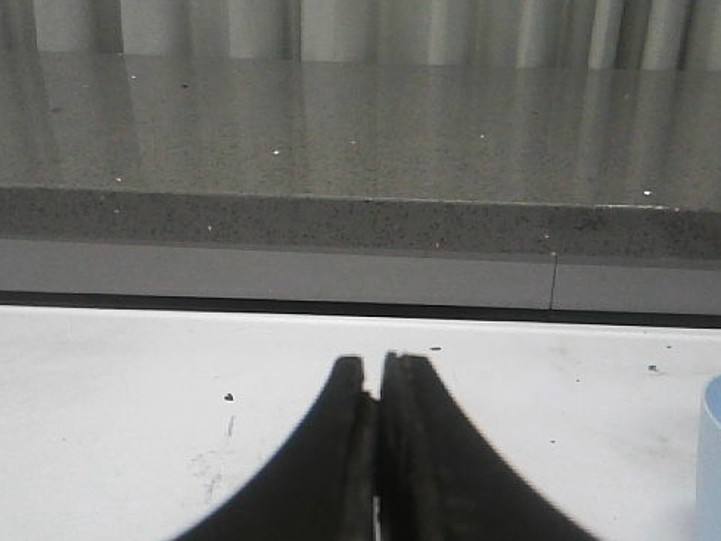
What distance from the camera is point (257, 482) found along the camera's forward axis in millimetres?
80

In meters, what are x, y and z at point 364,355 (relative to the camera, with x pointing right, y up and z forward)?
(0.003, -0.059, 0.499)

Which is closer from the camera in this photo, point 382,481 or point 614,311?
point 382,481

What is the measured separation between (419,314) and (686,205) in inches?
8.24

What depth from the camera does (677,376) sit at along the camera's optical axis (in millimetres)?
477

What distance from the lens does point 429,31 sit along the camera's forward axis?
1087 mm

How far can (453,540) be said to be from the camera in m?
0.068

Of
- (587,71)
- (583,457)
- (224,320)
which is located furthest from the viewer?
(587,71)

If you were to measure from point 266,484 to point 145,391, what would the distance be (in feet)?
1.323

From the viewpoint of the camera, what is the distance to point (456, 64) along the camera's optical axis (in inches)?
43.98

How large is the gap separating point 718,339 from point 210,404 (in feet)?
1.181

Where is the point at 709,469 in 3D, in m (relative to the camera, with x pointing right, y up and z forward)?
(0.150, -0.085, 0.310)

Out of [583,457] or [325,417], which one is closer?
[325,417]

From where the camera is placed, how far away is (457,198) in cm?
51.5

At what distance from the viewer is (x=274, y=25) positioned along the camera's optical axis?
1.126 metres

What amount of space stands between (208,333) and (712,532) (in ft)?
1.120

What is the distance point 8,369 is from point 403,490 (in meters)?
0.461

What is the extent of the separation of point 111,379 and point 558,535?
1.451 ft

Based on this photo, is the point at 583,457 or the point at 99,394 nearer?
the point at 583,457

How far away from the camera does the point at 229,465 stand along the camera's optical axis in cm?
39.7

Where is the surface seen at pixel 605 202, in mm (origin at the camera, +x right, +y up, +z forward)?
(174, 48, 507)

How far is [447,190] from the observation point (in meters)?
0.533

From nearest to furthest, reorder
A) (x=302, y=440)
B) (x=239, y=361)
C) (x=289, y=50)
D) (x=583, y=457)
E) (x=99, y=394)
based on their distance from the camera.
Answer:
(x=302, y=440), (x=583, y=457), (x=99, y=394), (x=239, y=361), (x=289, y=50)
